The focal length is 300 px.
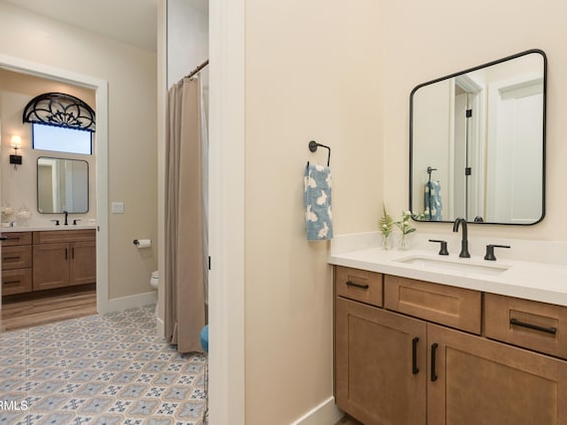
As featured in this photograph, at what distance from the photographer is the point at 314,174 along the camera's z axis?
141 cm

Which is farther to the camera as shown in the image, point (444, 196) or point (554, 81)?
point (444, 196)

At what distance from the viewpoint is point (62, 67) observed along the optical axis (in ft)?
9.39

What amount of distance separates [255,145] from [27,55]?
115 inches

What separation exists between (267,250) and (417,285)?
66cm

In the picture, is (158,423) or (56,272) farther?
(56,272)

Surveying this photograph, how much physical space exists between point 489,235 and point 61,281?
174 inches

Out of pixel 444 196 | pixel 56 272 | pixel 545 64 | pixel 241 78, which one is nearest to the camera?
pixel 241 78

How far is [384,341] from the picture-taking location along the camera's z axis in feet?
4.51

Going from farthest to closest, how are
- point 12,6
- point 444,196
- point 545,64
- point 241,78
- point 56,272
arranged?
point 56,272
point 12,6
point 444,196
point 545,64
point 241,78

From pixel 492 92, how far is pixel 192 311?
2.29m

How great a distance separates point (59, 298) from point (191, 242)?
271cm

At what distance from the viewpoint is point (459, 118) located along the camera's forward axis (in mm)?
1702

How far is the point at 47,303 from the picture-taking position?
11.1 feet

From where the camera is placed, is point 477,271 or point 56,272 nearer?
point 477,271

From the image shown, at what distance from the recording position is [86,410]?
1607 millimetres

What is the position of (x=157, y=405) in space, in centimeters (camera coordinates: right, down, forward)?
(-72, 110, 167)

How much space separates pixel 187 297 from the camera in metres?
2.13

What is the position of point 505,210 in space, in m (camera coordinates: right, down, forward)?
(1.14, -0.01, 1.55)

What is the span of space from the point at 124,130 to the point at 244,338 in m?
2.93

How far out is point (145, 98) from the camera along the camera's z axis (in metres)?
3.40

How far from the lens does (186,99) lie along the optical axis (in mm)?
2137

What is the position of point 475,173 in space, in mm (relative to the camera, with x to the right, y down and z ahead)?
(1047, -213, 1646)
